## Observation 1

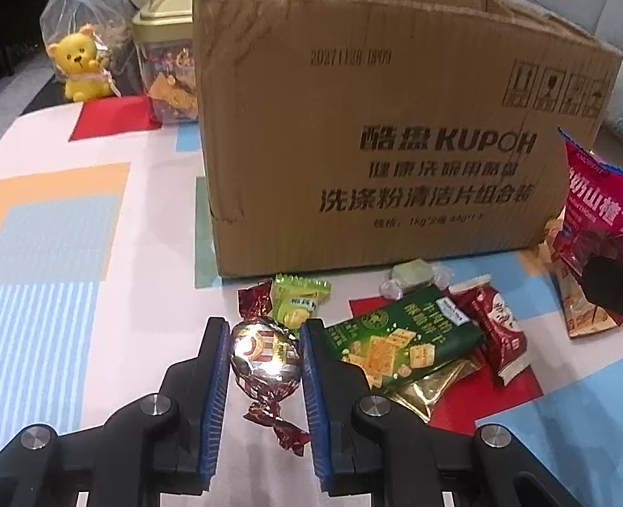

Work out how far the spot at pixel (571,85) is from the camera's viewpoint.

roughly 16.4 centimetres

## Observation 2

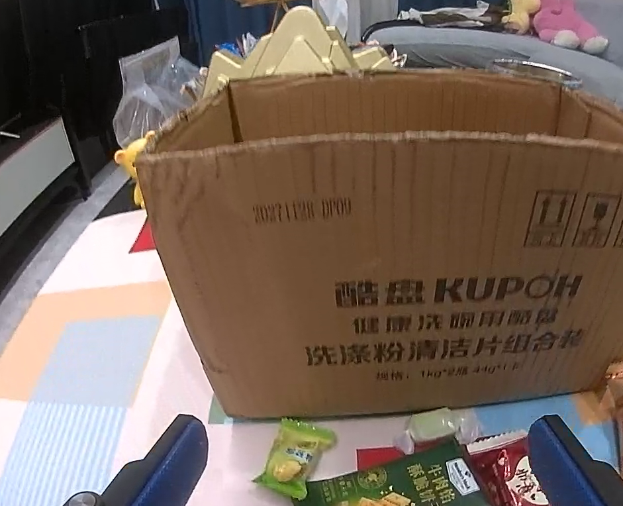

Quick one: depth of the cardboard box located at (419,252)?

roughly 14.0 centimetres

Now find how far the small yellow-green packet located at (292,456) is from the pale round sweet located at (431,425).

roughly 7.2 centimetres

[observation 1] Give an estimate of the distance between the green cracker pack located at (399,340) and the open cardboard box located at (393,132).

roughly 9.8 centimetres

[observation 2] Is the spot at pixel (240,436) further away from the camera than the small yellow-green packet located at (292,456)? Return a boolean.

true

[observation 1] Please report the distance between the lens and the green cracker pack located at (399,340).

roughly 19.0 centimetres

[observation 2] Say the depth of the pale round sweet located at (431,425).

roughly 18.6 centimetres

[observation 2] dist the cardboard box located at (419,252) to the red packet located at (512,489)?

roughly 11.6 centimetres

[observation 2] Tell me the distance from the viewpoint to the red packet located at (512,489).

roughly 14.3 centimetres

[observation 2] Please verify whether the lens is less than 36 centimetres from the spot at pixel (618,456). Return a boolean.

true

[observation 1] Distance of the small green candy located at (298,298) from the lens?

roughly 20.7 centimetres

